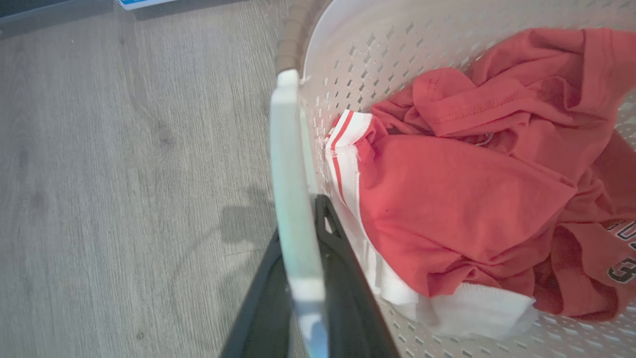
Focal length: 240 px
camera-to-surface at 206,116 distance - 326 mm.
deeper object, the surface at 574,165 vs the surface at 127,143 - The surface at 127,143.
closer: the surface at 416,46 or the surface at 134,335 - The surface at 416,46.
camera depth of the surface at 426,37 - 151 mm.
the surface at 91,337 range from camera - 296 mm.
d(the surface at 426,37, the surface at 574,165) - 141 mm.
d(the surface at 416,46, the surface at 134,335) - 439 mm.
